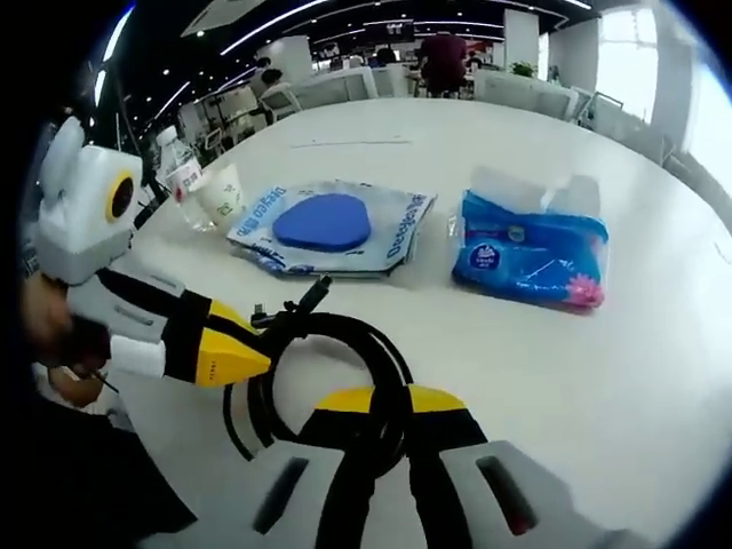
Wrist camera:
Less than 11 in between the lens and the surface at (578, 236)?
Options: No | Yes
Yes
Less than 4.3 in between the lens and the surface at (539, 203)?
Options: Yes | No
No
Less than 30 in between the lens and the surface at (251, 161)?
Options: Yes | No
Yes
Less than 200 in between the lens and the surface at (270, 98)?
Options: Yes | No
Yes
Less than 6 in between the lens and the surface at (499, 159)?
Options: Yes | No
No
